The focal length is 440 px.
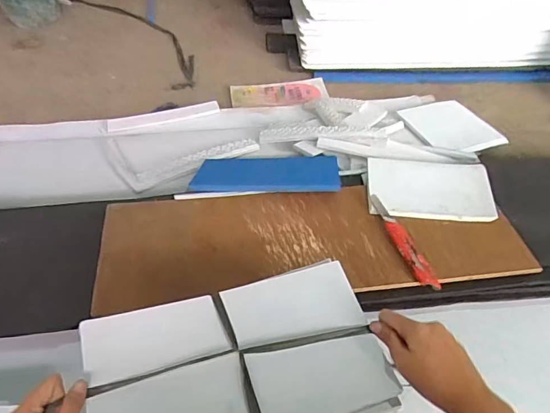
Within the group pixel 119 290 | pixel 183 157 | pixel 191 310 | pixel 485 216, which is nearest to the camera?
pixel 191 310

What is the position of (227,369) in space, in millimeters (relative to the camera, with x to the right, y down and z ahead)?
(-45, 156, 423)

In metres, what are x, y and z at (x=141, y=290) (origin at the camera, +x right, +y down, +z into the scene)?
(-0.197, 0.124, 0.642)

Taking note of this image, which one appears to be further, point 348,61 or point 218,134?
point 348,61

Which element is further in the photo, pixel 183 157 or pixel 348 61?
pixel 348 61

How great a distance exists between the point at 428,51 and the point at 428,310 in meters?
0.84

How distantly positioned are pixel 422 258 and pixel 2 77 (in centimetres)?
123.1

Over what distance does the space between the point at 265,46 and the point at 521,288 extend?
1023mm

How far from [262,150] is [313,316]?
57.0 cm

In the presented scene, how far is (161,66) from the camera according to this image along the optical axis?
1.30 m

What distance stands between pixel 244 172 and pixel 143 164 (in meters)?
0.23

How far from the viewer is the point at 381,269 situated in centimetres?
70.2

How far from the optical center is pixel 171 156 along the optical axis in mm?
967

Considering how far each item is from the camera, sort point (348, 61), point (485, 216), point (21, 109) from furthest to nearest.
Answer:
point (348, 61)
point (21, 109)
point (485, 216)

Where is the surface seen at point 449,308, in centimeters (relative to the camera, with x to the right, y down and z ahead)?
(29.4, 17.1, 75.8)

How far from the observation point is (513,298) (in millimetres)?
725

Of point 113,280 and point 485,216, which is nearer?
point 113,280

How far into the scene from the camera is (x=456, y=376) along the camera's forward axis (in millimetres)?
390

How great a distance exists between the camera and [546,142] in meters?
1.12

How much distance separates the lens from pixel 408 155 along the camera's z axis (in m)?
0.92

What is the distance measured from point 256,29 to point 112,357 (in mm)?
1265

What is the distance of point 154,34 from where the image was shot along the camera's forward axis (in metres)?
1.44

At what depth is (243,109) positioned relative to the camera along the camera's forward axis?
112.7 centimetres
